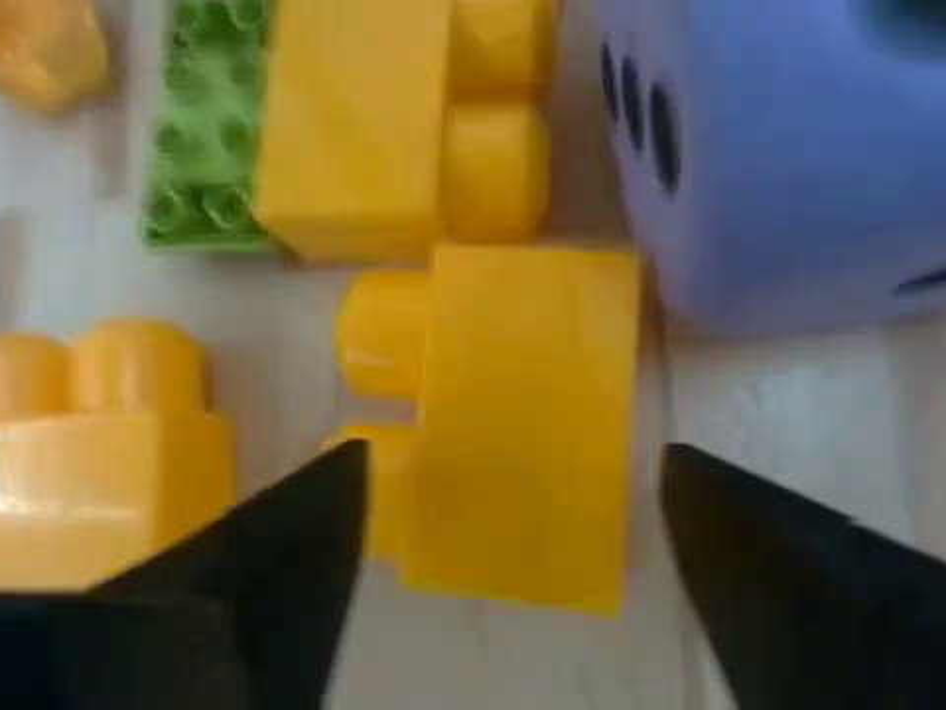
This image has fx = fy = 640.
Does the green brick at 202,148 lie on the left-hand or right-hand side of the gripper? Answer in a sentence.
To line up with the green brick at 202,148, the gripper must shift left.
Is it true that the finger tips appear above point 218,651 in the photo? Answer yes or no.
Yes.
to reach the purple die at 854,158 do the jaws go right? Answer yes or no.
yes
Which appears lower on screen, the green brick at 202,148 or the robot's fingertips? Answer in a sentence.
The robot's fingertips are lower in the image.
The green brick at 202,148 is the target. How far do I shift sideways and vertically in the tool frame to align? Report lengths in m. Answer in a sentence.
The in-plane displacement from the gripper axis to the green brick at 202,148 amounts to 0.069 m to the left and 0.049 m up.
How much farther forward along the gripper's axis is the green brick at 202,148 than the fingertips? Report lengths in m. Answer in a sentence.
The axial distance from the jaws to the green brick at 202,148 is 0.057 m.
